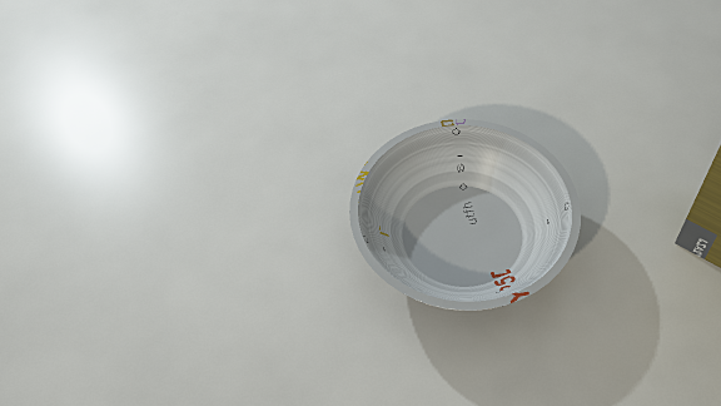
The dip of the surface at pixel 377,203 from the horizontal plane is 49°.
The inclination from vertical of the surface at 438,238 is 90°.
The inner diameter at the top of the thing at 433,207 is 3.5in.
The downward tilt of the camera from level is 55°.
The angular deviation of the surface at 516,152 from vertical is 35°.
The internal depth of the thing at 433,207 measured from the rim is 0.8in.
